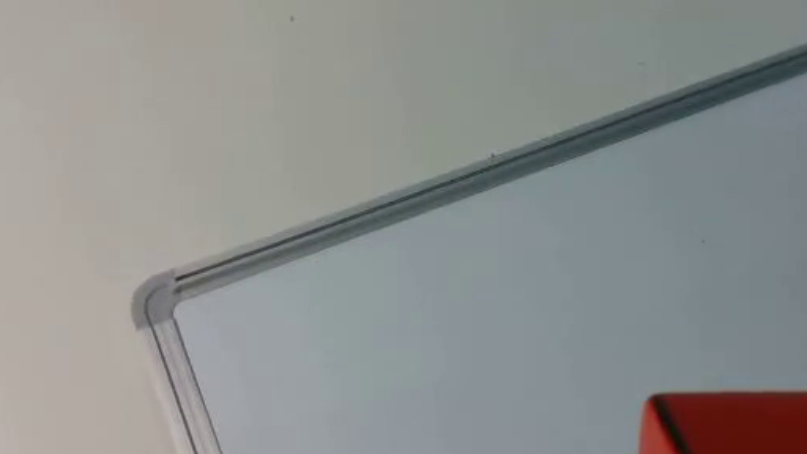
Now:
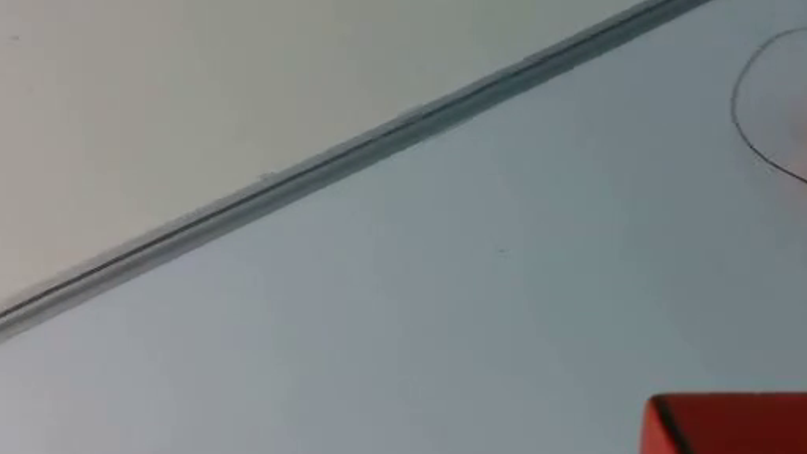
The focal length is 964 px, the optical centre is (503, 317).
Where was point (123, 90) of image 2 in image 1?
[384, 69]
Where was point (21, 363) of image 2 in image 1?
[281, 284]
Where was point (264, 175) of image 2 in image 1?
[493, 151]
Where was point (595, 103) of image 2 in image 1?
[803, 113]
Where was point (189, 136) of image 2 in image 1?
[435, 112]
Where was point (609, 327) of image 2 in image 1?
[794, 318]
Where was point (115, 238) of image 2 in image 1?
[366, 192]
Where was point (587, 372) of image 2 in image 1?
[768, 357]
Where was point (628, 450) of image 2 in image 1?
hidden
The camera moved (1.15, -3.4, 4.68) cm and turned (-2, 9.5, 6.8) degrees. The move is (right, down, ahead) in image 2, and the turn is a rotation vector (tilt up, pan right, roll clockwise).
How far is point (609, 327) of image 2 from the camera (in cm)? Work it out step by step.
Match in image 1: (794, 318)
Lens distortion: small
Corrected for the turn = (794, 318) rotated by (2, -9.5, -6.8) degrees = (623, 261)
Parallax in y = 261 − 327 = -66 px
Pixels from centre = 261 − 317 = -56 px
Depth = (focal length × move down − pixels from centre × move ahead) ÷ parallax = (964 × (-3.4) − (-56) × 4.68) ÷ (-66) = (-3277.6 − (-262.08)) ÷ (-66) = -3015.52 ÷ (-66) = 45.7 cm
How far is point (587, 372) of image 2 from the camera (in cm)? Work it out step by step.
Match in image 1: (768, 357)
Lens distortion: small
Corrected for the turn = (768, 357) rotated by (2, -9.5, -6.8) degrees = (603, 301)
Parallax in y = 301 − 372 = -71 px
Pixels from centre = 301 − 317 = -16 px
Depth = (focal length × move down − pixels from centre × move ahead) ÷ parallax = (964 × (-3.4) − (-16) × 4.68) ÷ (-71) = (-3277.6 − (-74.88)) ÷ (-71) = -3202.72 ÷ (-71) = 45.1 cm
